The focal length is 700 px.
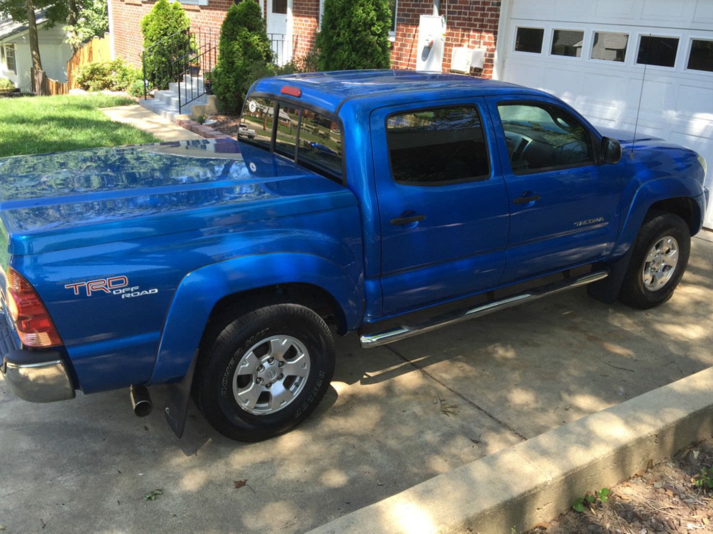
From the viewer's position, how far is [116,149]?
15.6 ft

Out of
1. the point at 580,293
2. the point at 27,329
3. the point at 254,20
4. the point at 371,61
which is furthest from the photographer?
the point at 254,20

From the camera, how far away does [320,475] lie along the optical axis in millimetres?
3672

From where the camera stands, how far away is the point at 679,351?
5146 millimetres

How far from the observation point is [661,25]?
775 centimetres

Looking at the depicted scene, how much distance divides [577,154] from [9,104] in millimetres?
13105

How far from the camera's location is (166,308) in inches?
132

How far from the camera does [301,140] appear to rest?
14.7 feet

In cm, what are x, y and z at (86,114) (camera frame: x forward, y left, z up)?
(1293, 497, 281)

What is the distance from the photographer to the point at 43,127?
37.4 ft

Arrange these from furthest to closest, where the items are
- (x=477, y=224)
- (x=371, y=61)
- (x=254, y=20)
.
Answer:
(x=254, y=20) → (x=371, y=61) → (x=477, y=224)

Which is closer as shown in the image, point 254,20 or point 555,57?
point 555,57

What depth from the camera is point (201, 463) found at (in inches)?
147

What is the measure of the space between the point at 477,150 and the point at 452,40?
20.3ft

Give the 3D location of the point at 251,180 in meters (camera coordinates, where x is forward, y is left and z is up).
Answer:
(3.98, 0.60, 0.49)

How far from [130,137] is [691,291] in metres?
8.11

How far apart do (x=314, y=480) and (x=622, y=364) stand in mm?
2504

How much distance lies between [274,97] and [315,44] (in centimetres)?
798

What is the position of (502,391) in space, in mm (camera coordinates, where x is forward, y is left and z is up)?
(4521, -941, -806)

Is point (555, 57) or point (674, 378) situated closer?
point (674, 378)

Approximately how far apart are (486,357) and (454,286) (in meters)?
0.77

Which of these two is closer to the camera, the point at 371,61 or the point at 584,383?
the point at 584,383

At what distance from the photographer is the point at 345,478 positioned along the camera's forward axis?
3.65 metres
